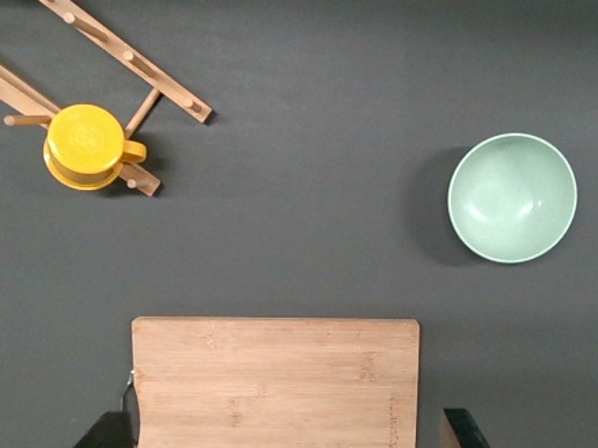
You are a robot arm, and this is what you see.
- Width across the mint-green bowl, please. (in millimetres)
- 134 millimeters.
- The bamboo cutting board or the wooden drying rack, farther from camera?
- The bamboo cutting board.
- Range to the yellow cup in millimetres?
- 489 millimeters.
